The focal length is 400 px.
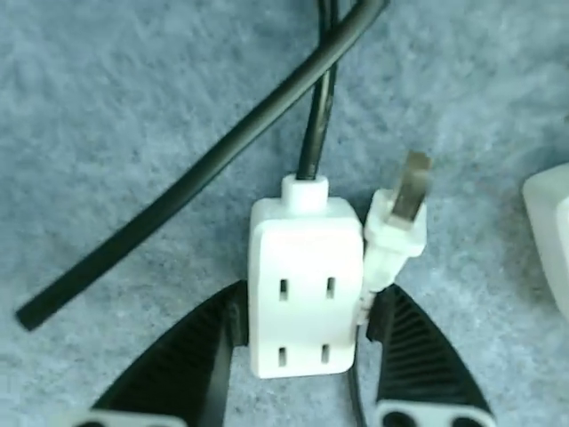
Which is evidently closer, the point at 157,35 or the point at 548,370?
the point at 157,35

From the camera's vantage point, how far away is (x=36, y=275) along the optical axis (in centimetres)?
12.4

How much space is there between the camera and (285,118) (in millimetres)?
102

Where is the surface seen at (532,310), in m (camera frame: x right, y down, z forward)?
(0.076, 0.031, 0.126)

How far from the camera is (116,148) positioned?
10.6 cm

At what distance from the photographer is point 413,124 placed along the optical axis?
102mm

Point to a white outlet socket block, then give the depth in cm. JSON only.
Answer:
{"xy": [307, 294], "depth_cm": 10.4}

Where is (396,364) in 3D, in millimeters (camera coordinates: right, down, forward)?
(23, 34, 89)

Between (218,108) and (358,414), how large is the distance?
4.49 inches

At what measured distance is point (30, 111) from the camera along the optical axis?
10.2 centimetres

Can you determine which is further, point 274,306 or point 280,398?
point 280,398

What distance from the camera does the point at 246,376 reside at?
0.141 m

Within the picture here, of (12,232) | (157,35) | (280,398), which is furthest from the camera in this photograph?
(280,398)

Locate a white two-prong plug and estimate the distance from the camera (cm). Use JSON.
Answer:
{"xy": [391, 241], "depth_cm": 9.5}

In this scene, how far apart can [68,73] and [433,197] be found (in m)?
0.099

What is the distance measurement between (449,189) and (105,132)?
9.2 centimetres

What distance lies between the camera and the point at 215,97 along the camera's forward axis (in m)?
0.100

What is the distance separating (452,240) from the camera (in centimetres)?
11.7

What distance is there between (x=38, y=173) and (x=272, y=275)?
70 mm
